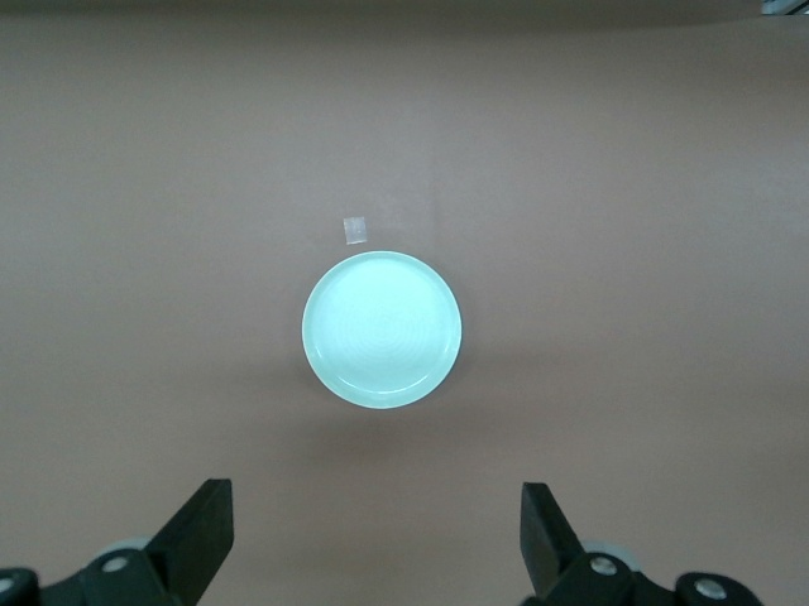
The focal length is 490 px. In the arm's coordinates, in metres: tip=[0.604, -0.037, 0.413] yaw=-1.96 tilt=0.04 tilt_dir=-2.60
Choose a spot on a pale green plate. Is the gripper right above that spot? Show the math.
Pale green plate: pixel (382, 328)
Going straight down, the gripper lands at: (388, 321)
Gap right in the picture ≈ -0.007 m
Gap up in the picture ≈ -0.008 m
Picture right, in the arm's axes = (cos(yaw), sin(yaw)) = (cos(-1.96), sin(-1.96)) = (-0.379, -0.925)
Picture up, in the arm's axes = (-sin(yaw), cos(yaw)) = (0.925, -0.379)
Move = gap right × picture right + gap up × picture up = -0.007 × (-0.379, -0.925) + (-0.008) × (0.925, -0.379) = (-0.005, 0.010) m
New position = tip + move = (0.604, -0.037) + (-0.005, 0.010) = (0.599, -0.027) m
Distance to move = √((-0.005)² + 0.010²) = 0.011 m
Lined up (within 0.02 m)? 0.011 < 0.02, so yes
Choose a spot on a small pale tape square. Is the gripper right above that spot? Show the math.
Small pale tape square: pixel (357, 227)
Going straight down, the gripper lands at: (388, 321)
Gap right in the picture ≈ -0.033 m
Gap up in the picture ≈ 0.111 m
Picture right, in the arm's axes = (cos(yaw), sin(yaw)) = (cos(-1.96), sin(-1.96)) = (-0.379, -0.925)
Picture up, in the arm's axes = (-sin(yaw), cos(yaw)) = (0.925, -0.379)
Move = gap right × picture right + gap up × picture up = -0.033 × (-0.379, -0.925) + 0.111 × (0.925, -0.379) = (0.115, -0.012) m
New position = tip + move = (0.604, -0.037) + (0.115, -0.012) = (0.719, -0.049) m
Distance to move = √(0.115² + (-0.012)²) = 0.116 m
Lined up (within 0.02 m)? 0.116 ≥ 0.02, so no
